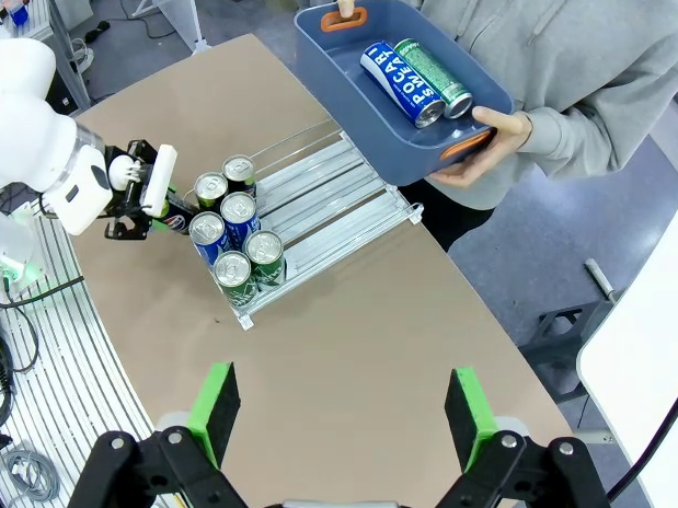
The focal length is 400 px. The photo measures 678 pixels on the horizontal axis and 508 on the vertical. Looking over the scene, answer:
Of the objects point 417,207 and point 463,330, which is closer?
point 463,330

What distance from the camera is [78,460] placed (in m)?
0.609

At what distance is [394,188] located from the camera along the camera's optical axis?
74.5 centimetres

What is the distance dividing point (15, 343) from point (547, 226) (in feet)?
7.235

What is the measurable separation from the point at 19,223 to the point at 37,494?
2.078 feet

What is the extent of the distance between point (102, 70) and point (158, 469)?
8.635 ft

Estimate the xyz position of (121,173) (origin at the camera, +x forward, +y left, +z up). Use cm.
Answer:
(38.0, 23.8, 9.0)

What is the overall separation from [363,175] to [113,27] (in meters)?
2.564

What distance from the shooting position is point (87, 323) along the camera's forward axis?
0.719 m

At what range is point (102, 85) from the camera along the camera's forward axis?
1896 mm

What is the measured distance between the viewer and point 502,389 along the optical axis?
0.629 m

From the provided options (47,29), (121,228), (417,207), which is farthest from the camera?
(47,29)

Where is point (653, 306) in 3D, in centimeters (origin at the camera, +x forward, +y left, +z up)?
(73.1, -76.3, -11.9)

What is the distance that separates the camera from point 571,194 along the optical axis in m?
1.940

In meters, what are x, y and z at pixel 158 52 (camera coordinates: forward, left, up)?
(2.022, 1.104, 1.251)

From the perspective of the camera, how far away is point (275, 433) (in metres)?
0.570

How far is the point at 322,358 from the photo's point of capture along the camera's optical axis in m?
0.622

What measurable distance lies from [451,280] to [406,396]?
0.224 metres

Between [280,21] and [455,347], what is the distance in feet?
7.658

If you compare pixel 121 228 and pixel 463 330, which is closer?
pixel 121 228

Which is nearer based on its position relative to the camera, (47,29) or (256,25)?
(47,29)

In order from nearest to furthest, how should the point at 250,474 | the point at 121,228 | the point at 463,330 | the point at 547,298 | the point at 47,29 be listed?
the point at 121,228, the point at 250,474, the point at 463,330, the point at 47,29, the point at 547,298

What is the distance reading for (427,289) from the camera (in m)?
0.684
